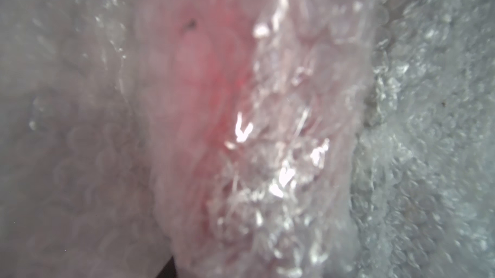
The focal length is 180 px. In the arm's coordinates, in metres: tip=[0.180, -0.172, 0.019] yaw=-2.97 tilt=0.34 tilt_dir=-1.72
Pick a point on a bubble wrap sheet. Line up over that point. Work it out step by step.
Bubble wrap sheet: pixel (84, 244)
Where the gripper would land: (252, 227)
Gap right in the picture ≈ -0.090 m
Gap up in the picture ≈ -0.003 m
Picture right, in the arm's axes = (cos(yaw), sin(yaw)) = (cos(-2.97), sin(-2.97)) = (-0.985, -0.171)
Picture up, in the arm's axes = (-sin(yaw), cos(yaw)) = (0.171, -0.985)
Move = gap right × picture right + gap up × picture up = -0.090 × (-0.985, -0.171) + (-0.003) × (0.171, -0.985) = (0.088, 0.018) m
Goal = tip + move = (0.180, -0.172) + (0.088, 0.018) = (0.268, -0.154) m
Distance to move = √(0.088² + 0.018²) = 0.090 m
Lined up to begin with (within 0.02 m)? 0.090 ≥ 0.02, so no
